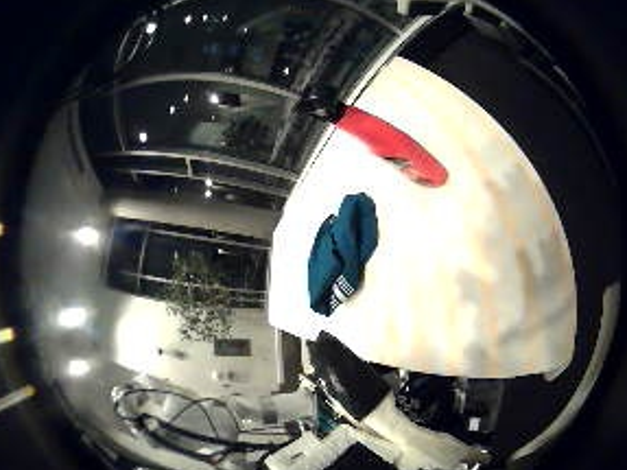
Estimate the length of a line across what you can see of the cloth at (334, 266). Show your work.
Actual size ≈ 32.4 cm
Endpoints: (316, 311), (365, 194)
Size in pixels = √((365 − 316)² + (311 − 194)²) = 127 px
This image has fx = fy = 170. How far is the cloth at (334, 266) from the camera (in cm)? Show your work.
Depth = focal length × actual size ÷ size in pixels = 170 × 32.4 ÷ 127 = 43.4 cm
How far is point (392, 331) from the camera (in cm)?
31.3
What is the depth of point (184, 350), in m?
2.254
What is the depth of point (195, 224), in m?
2.507
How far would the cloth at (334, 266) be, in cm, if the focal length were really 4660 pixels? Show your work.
Depth = focal length × actual size ÷ size in pixels = 4660 × 32.4 ÷ 127 = 1188.9 cm
